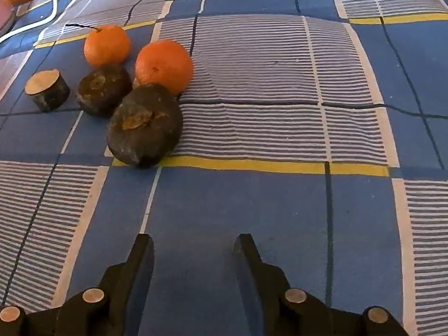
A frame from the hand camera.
### Is the dark fruit at (144,130)'s width bigger than 2 centimetres?
a: Yes
b: No
a: Yes

### What is the depth value of the dark fruit at (144,130)?
a: 28.2 centimetres
b: 7.4 centimetres
c: 14.4 centimetres
c: 14.4 centimetres

